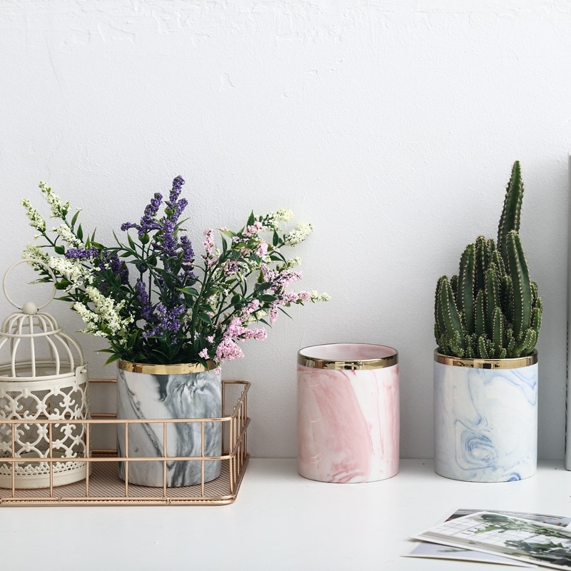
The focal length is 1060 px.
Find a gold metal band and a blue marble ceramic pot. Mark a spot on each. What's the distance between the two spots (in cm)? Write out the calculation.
Gold metal band: pixel (487, 362), depth: about 102.9 cm
Blue marble ceramic pot: pixel (485, 418), depth: about 103.3 cm
Offset across the image: about 5.5 cm
Depth offset = 103.3 - 102.9 = 0.4 cm
Total distance = sqrt(offset across the image^2 + depth offset^2) = sqrt(5.5^2 + 0.4^2) = 5.5 cm
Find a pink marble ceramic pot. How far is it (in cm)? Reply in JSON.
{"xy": [347, 412], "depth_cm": 103.3}
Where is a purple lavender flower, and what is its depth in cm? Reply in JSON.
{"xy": [144, 302], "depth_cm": 102.2}
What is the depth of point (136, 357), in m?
1.027
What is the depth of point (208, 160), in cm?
111.7
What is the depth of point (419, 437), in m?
1.133
